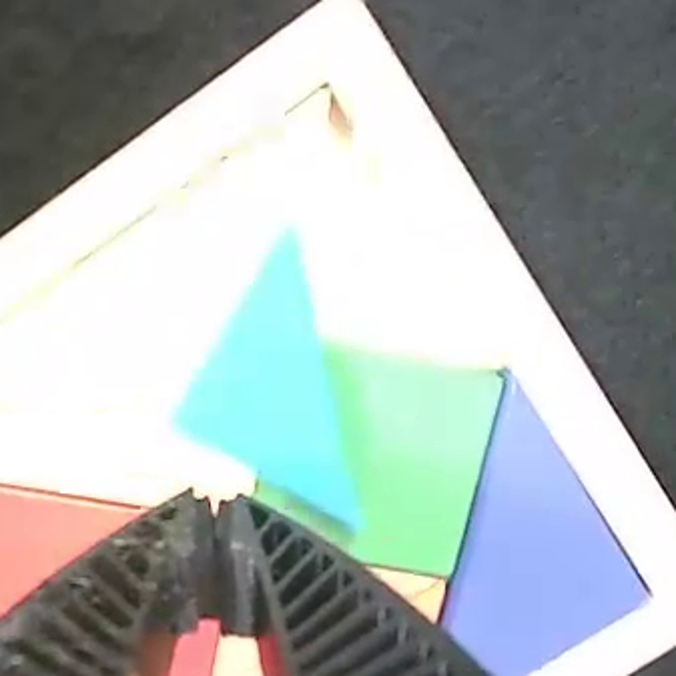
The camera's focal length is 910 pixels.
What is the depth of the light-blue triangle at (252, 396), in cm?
15.1
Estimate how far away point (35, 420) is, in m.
0.15
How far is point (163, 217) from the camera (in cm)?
14.7
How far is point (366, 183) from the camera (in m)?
0.15
